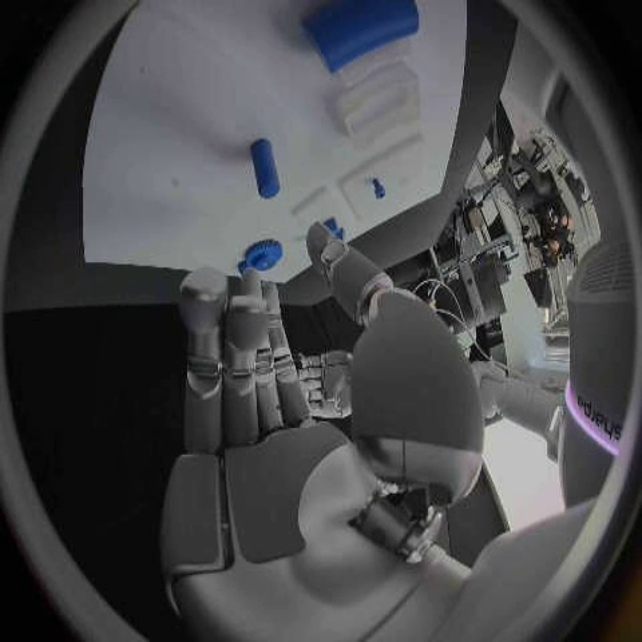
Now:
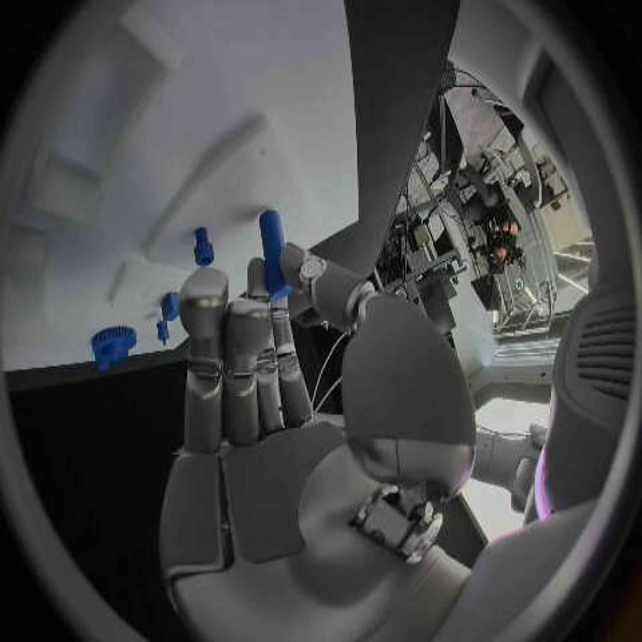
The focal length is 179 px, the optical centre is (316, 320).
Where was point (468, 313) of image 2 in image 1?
[520, 303]
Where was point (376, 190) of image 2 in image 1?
[453, 174]
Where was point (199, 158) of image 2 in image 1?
[393, 144]
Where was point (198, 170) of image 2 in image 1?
[389, 149]
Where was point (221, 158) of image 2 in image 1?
[400, 147]
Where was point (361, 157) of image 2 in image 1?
[449, 155]
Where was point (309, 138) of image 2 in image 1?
[432, 145]
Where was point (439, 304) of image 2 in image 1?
[492, 288]
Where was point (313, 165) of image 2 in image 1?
[429, 158]
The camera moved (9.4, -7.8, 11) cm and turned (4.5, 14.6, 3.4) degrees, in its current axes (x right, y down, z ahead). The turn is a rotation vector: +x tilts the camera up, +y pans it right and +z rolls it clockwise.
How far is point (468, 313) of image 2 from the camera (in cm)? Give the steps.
Match in image 1: (520, 303)
Lens distortion: too large to triangulate
Estimated depth ~ 269.3 cm
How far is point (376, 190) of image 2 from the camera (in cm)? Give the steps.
Match in image 1: (453, 174)
Lens distortion: too large to triangulate
Estimated depth ~ 17.5 cm
